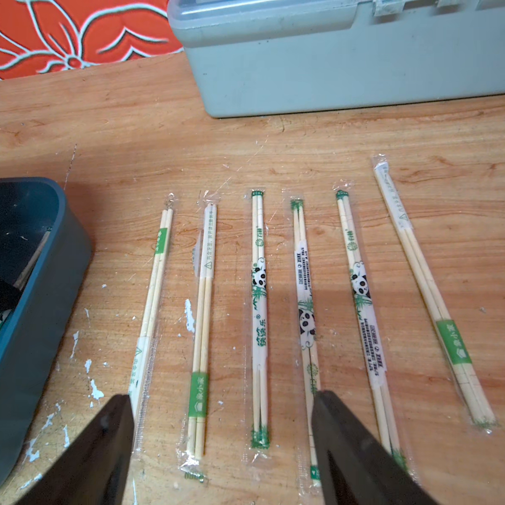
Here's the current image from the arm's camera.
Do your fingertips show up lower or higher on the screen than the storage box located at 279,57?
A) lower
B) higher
A)

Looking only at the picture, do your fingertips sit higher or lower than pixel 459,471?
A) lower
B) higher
B)

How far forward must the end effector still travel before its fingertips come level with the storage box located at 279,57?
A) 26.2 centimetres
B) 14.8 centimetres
A)

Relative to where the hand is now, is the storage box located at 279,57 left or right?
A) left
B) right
B)

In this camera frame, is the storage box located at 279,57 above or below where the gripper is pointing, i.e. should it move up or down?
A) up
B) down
A)

